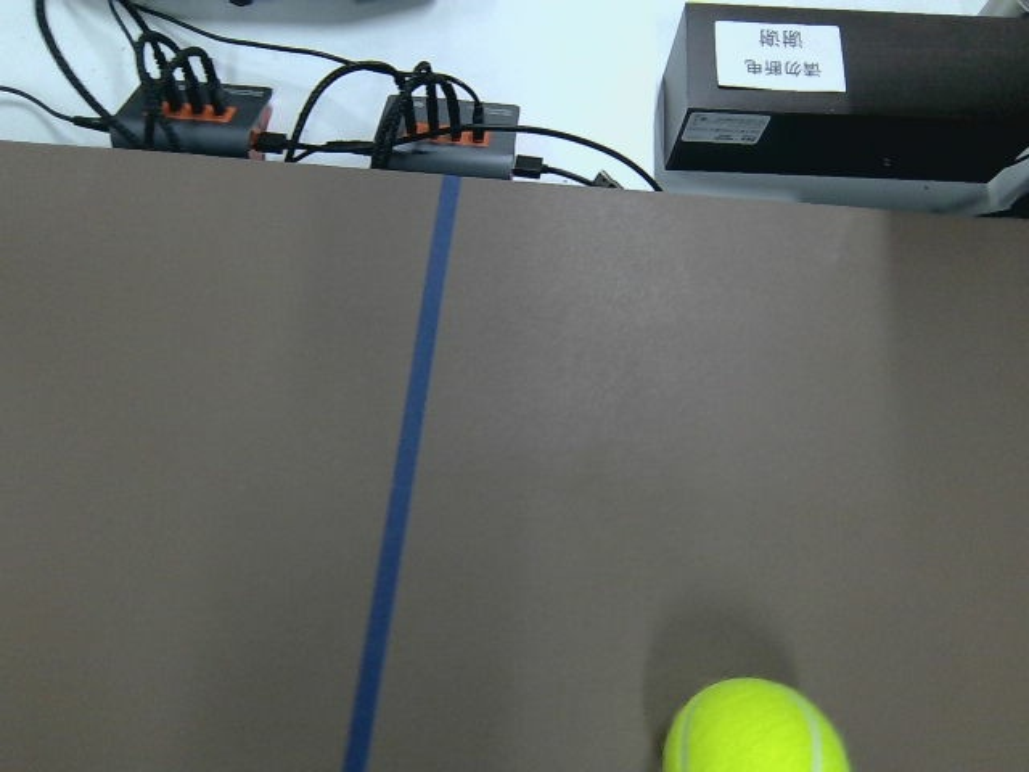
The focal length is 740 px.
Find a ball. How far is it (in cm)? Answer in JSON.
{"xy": [745, 724], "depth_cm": 27.7}
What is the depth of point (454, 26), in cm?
54.0
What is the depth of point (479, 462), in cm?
35.9
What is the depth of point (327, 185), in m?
0.399
